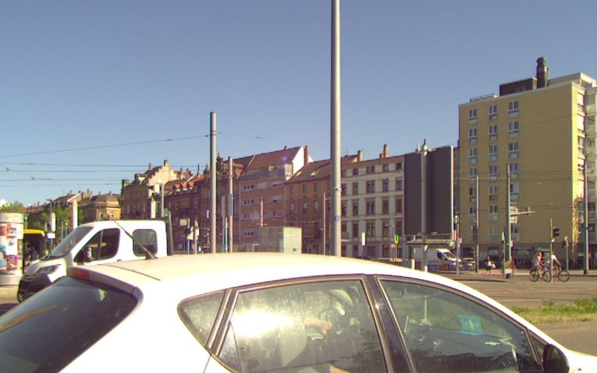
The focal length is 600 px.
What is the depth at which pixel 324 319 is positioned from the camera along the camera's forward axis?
12.0ft

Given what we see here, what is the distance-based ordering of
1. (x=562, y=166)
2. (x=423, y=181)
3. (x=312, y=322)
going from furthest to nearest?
(x=562, y=166) → (x=423, y=181) → (x=312, y=322)

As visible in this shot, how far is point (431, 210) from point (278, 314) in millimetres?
9044

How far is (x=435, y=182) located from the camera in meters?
11.7

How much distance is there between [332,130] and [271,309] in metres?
7.72

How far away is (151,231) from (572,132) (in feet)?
251

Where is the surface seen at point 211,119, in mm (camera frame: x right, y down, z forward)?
(-3737, -2698, 25533)

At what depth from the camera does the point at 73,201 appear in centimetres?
2452

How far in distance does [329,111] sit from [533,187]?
76.6 m

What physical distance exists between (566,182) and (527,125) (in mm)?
9151

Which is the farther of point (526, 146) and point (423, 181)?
point (526, 146)

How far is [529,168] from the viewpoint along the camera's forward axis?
8169cm

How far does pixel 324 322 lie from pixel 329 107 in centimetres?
753

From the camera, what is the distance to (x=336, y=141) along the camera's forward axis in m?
10.7

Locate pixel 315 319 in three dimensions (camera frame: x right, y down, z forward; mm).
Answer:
(102, 787, 3611)

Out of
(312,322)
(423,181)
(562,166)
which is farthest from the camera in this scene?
(562,166)

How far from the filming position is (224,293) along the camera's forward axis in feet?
6.79

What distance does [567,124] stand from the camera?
259 feet

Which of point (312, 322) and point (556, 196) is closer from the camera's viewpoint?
point (312, 322)

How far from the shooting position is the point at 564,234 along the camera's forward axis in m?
77.8

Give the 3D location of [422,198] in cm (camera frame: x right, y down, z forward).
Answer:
(241, 25, 1190)

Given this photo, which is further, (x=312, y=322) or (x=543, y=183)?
(x=543, y=183)

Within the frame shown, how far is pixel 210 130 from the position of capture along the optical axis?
83.6 ft
